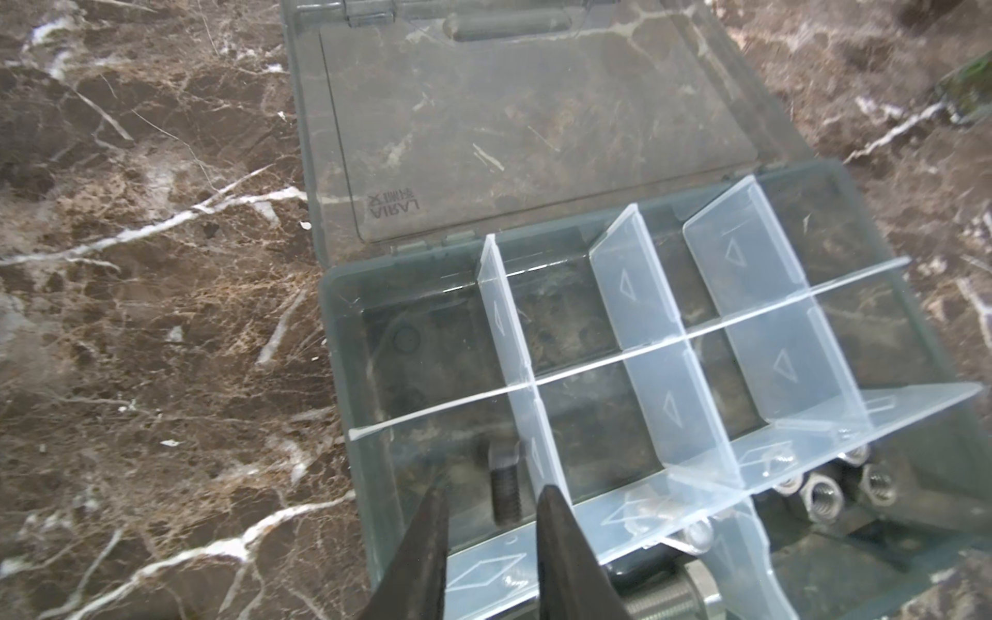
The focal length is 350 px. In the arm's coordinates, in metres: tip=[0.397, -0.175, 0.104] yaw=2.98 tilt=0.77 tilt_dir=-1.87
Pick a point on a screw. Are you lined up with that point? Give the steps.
Screw: pixel (687, 597)
Where the gripper would land if lowered straight down: (465, 469)
Gap right in the image ≈ 0.104 m
Gap up in the image ≈ -0.053 m
Image right, in the arm's axes = (cos(yaw), sin(yaw)) = (cos(2.98), sin(2.98)) = (-0.987, 0.161)
Image up, in the arm's axes = (-sin(yaw), cos(yaw)) = (-0.161, -0.987)
Move = gap right × image right + gap up × image up = 0.104 × (-0.987, 0.161) + (-0.053) × (-0.161, -0.987) = (-0.094, 0.069) m
Goal = tip + move = (0.397, -0.175) + (-0.094, 0.069) = (0.303, -0.106) m
Length of the move = √((-0.094)² + 0.069²) = 0.117 m
Lined up (within 0.02 m)? 0.117 ≥ 0.02, so no
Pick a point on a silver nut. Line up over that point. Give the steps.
Silver nut: pixel (876, 485)
Where the gripper would land if lowered straight down: (465, 469)
Gap right in the image ≈ 0.243 m
Gap up in the image ≈ -0.014 m
Image right, in the arm's axes = (cos(yaw), sin(yaw)) = (cos(2.98), sin(2.98)) = (-0.987, 0.161)
Image up, in the arm's axes = (-sin(yaw), cos(yaw)) = (-0.161, -0.987)
Move = gap right × image right + gap up × image up = 0.243 × (-0.987, 0.161) + (-0.014) × (-0.161, -0.987) = (-0.238, 0.053) m
Goal = tip + move = (0.397, -0.175) + (-0.238, 0.053) = (0.159, -0.122) m
Length of the move = √((-0.238)² + 0.053²) = 0.244 m
Lined up to begin with (within 0.02 m)? 0.244 ≥ 0.02, so no
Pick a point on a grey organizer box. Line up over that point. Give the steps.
Grey organizer box: pixel (821, 416)
Where the gripper would land if lowered straight down: (465, 469)
Gap right in the image ≈ 0.177 m
Gap up in the image ≈ 0.023 m
Image right, in the arm's axes = (cos(yaw), sin(yaw)) = (cos(2.98), sin(2.98)) = (-0.987, 0.161)
Image up, in the arm's axes = (-sin(yaw), cos(yaw)) = (-0.161, -0.987)
Move = gap right × image right + gap up × image up = 0.177 × (-0.987, 0.161) + 0.023 × (-0.161, -0.987) = (-0.178, 0.006) m
Goal = tip + move = (0.397, -0.175) + (-0.178, 0.006) = (0.219, -0.169) m
Length of the move = √((-0.178)² + 0.006²) = 0.178 m
Lined up to begin with (within 0.02 m)? 0.178 ≥ 0.02, so no
